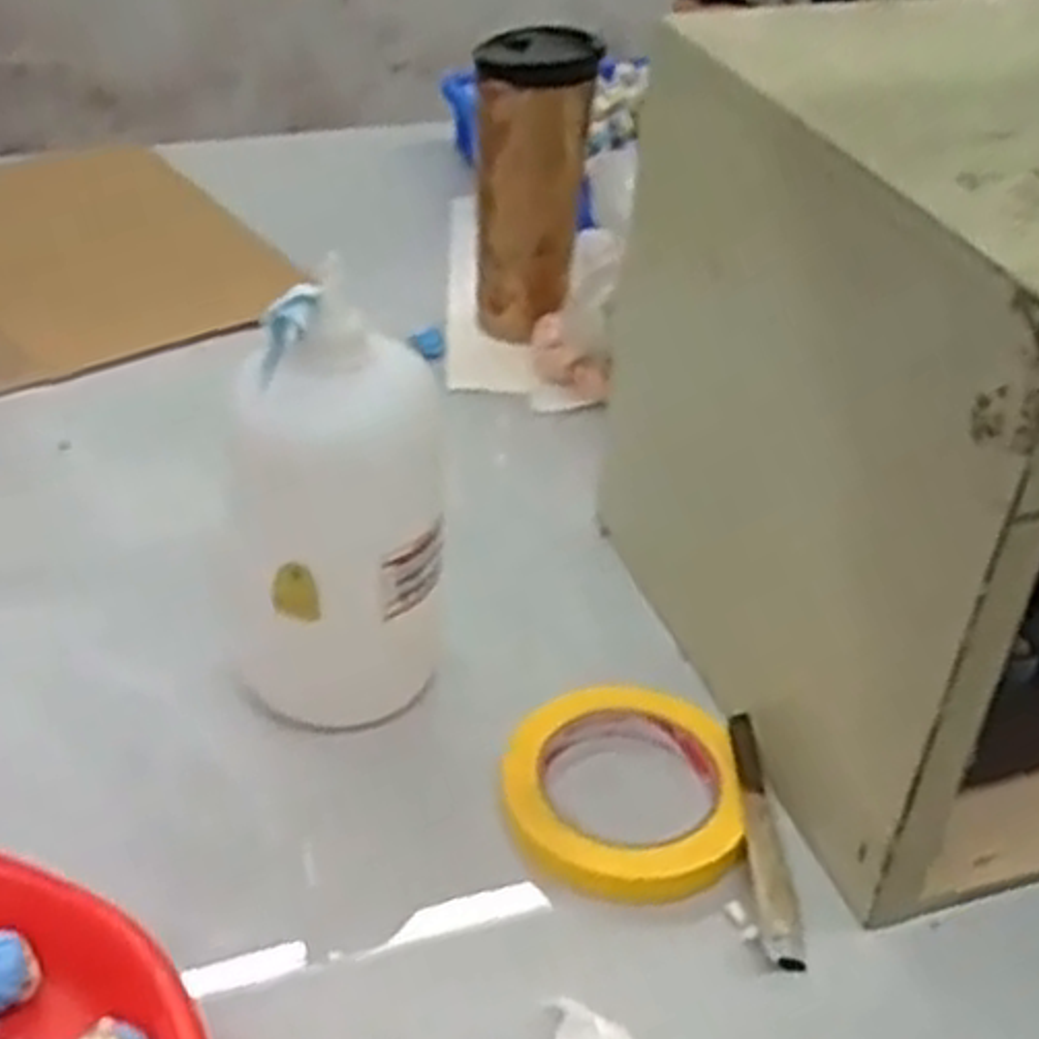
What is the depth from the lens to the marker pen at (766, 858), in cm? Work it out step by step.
Edge pixels: (741, 713), (784, 970)
Real size across the line of sight ≈ 11.0 cm
Size in the image = sqrt((784 - 741)^2 + (970 - 713)^2) = 261 px
Focal length ≈ 1360 px
Distance = focal length * real size / size in the image = 1360 * 11.0 / 261 = 57.3 cm
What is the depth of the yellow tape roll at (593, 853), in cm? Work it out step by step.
Edge pixels: (498, 789), (740, 789)
Real size across the line of sight ≈ 10.5 cm
Size in the image = 740 - 498 = 242 px
Distance = focal length * real size / size in the image = 1360 * 10.5 / 242 = 59.0 cm
